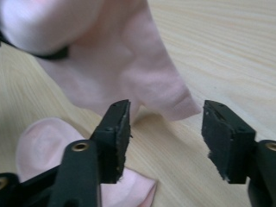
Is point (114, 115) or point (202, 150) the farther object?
point (202, 150)

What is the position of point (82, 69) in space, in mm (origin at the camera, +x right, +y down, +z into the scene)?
(-34, -21, 117)

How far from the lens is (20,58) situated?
381 mm

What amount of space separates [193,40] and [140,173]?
6.91 inches

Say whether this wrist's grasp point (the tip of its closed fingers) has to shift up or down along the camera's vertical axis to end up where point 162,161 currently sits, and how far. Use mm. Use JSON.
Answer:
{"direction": "down", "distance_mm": 47}

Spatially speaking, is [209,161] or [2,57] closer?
[209,161]

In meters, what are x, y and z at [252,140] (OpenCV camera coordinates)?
(0.043, 0.014, 0.067)

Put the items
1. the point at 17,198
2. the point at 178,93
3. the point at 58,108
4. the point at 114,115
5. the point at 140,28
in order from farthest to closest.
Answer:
the point at 58,108, the point at 178,93, the point at 140,28, the point at 114,115, the point at 17,198

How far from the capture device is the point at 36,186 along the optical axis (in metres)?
0.064

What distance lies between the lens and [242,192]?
0.449 feet

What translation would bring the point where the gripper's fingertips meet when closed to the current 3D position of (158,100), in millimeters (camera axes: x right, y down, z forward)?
(0, -9, 29)

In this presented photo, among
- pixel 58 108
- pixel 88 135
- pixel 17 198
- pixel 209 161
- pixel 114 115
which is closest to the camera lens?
pixel 17 198

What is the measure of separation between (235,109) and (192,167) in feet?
0.226

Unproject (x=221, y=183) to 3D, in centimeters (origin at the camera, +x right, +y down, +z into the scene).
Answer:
(6.8, 6.4, 14.5)

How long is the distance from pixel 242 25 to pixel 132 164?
8.32 inches

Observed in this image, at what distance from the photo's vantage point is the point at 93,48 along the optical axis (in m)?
0.110

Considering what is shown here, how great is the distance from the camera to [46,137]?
0.227 metres

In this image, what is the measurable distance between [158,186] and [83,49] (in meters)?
0.126

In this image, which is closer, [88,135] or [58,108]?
[88,135]

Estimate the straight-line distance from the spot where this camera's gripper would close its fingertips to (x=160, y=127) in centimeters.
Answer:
8.2

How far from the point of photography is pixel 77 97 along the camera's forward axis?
136 millimetres

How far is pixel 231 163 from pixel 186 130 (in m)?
0.109

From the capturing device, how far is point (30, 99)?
0.296 metres

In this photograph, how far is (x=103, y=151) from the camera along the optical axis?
73mm

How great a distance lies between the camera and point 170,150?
17.5cm

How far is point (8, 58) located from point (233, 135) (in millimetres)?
457

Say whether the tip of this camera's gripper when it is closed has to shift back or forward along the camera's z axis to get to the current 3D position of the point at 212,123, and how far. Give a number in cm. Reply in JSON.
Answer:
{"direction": "back", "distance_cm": 2.5}
